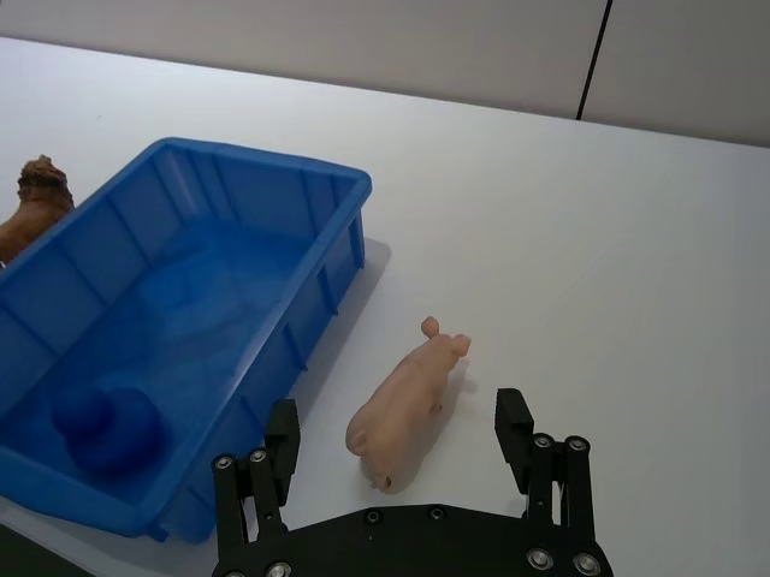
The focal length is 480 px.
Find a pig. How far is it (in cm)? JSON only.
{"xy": [383, 427], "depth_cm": 22.8}
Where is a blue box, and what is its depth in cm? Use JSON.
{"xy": [188, 291], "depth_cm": 35.2}
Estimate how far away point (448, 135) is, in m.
0.479
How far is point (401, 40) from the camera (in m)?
0.505
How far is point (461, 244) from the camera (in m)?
0.379
